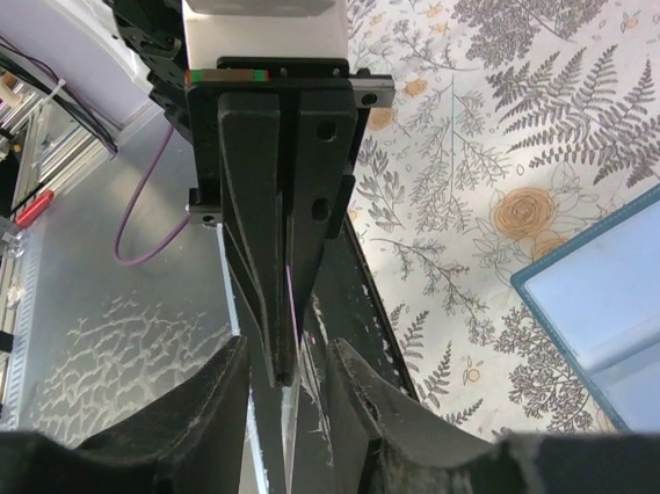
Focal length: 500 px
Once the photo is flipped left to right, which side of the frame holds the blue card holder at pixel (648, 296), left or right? left
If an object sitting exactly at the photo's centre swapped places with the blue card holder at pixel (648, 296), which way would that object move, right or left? right
